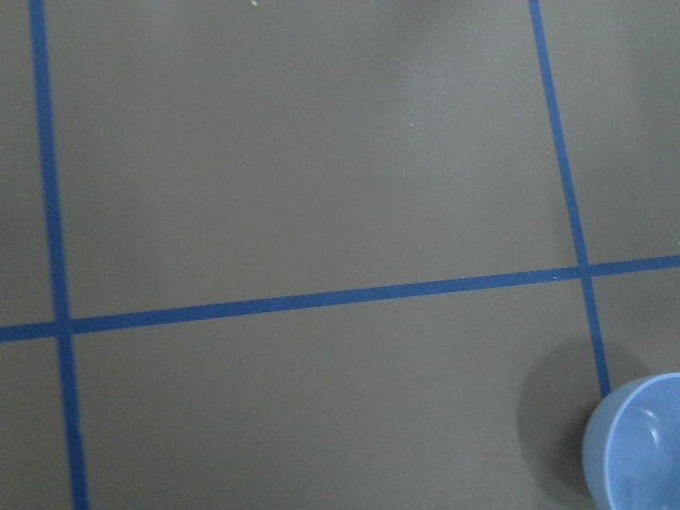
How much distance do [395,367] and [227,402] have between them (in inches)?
4.82

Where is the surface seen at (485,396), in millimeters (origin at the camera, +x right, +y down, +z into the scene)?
(78, 110, 401)

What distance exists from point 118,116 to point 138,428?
218 mm

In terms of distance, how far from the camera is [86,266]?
35.2cm

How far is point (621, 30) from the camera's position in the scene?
469 millimetres

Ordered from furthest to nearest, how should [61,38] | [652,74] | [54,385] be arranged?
[652,74] > [61,38] > [54,385]

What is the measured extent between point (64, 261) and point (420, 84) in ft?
0.964

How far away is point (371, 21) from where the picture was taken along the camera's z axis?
0.420 metres

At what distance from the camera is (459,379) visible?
0.399m

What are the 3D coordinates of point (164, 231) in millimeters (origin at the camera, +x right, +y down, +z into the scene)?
(-155, -17, 365)

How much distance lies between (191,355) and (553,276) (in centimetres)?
28.5

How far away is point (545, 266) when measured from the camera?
426mm

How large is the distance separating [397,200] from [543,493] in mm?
254

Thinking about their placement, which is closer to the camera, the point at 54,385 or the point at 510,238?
the point at 54,385

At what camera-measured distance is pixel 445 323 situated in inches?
15.85

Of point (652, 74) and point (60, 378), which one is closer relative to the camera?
point (60, 378)

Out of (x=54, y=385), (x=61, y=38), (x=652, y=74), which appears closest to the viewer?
(x=54, y=385)

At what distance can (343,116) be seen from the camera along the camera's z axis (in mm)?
406

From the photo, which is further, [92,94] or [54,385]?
[92,94]

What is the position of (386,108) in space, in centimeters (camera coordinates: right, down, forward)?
(0.2, -11.6, 41.4)

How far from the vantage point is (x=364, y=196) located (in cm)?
40.1

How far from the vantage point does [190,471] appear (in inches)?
13.81

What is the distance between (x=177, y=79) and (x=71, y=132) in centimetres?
8.2
